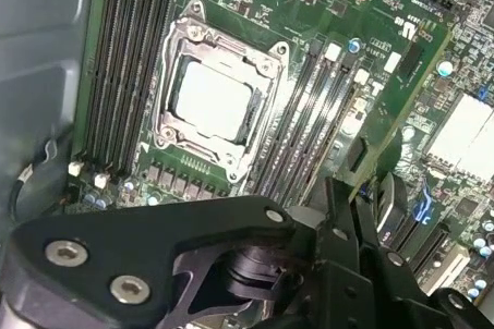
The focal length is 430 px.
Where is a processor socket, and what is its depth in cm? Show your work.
Pixel: (219, 85)
Endpoints: (162, 66), (271, 119)
Span in the image = sqrt((271 - 162)^2 + (119 - 66)^2) = 121 px
Actual span ≈ 7.6 cm
Distance = focal length * actual span / span in the image = 430 * 7.6 / 121 = 27.0 cm
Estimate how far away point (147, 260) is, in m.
0.078
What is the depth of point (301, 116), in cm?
27.6
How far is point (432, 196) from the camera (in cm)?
29.4
